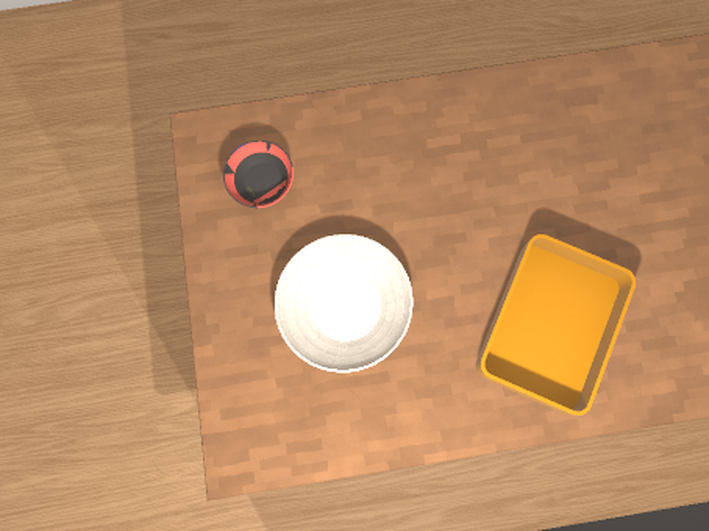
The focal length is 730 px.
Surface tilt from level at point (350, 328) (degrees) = 0
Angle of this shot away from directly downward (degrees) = 10
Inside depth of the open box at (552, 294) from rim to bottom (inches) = 2.4
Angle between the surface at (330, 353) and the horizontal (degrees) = 45
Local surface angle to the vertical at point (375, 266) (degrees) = 46
